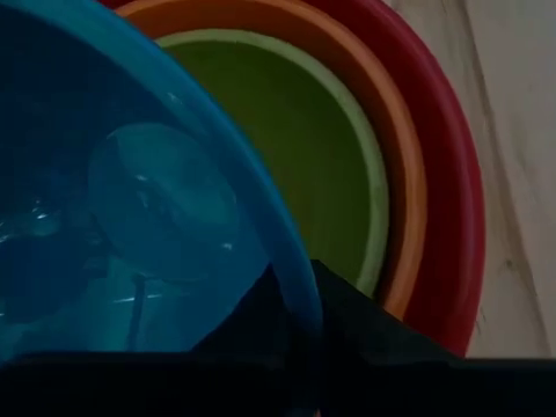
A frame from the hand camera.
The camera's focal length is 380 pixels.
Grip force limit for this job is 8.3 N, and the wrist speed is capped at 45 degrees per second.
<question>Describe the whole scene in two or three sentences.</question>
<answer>A glossy blue bowl fills the left side of a dimly lit view, overlapping a nested set of round bowls in red, orange and green. They are on a pale surface that looks like wood, which shows on the right. Dark gripper parts reach in from the bottom edge.</answer>
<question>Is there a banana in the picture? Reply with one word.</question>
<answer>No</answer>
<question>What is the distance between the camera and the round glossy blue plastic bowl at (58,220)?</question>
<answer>150 mm.</answer>
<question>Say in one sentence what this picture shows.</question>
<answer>A dim close-up shows a shiny blue bowl in front of nested red, orange and green bowls on a pale surface, with dark gripper parts at the bottom.</answer>
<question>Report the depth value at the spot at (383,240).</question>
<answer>147 mm.</answer>
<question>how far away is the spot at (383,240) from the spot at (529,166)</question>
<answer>136 mm.</answer>
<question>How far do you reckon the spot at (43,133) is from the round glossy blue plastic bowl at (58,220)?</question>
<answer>37 mm.</answer>
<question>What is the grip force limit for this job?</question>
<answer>8.3 N</answer>
